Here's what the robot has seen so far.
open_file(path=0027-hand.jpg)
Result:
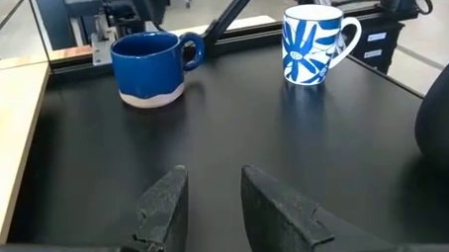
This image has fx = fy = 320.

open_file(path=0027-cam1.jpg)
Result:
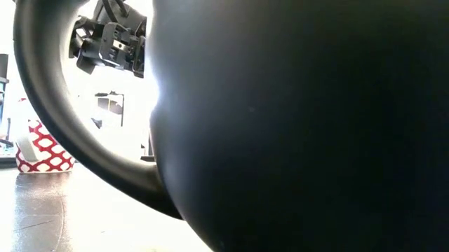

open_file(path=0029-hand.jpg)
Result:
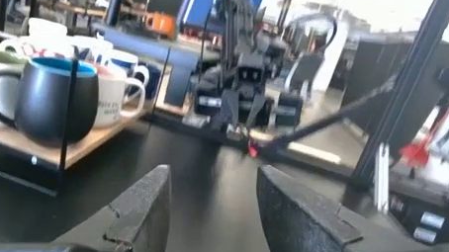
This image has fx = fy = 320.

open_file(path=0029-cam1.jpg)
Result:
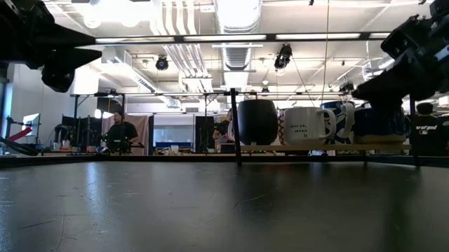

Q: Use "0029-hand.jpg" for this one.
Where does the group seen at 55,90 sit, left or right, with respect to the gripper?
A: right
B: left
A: B
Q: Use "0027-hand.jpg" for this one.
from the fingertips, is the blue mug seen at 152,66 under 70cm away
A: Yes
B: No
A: A
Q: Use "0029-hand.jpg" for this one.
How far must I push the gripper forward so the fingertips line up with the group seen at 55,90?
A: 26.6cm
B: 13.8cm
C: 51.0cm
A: A
